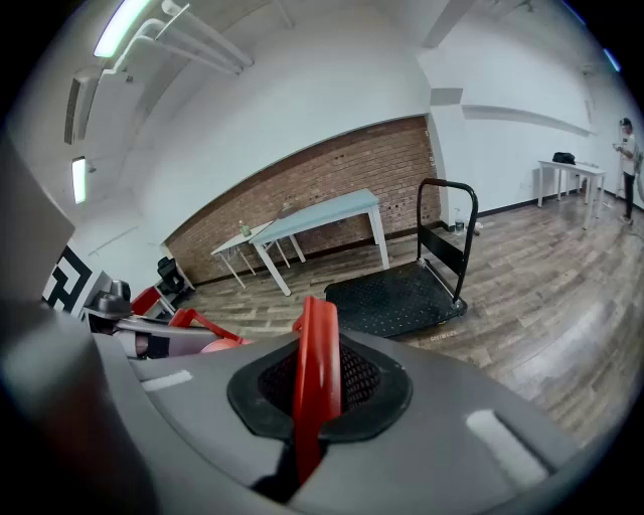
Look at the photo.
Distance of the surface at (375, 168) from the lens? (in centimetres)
about 155.8 centimetres

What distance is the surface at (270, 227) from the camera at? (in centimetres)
about 155.7 centimetres

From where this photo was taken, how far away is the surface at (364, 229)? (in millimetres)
about 1934 millimetres

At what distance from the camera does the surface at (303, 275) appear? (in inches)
about 76.0 inches

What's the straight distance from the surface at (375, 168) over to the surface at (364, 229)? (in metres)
about 0.770 metres

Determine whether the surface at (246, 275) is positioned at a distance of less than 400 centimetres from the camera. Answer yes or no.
yes

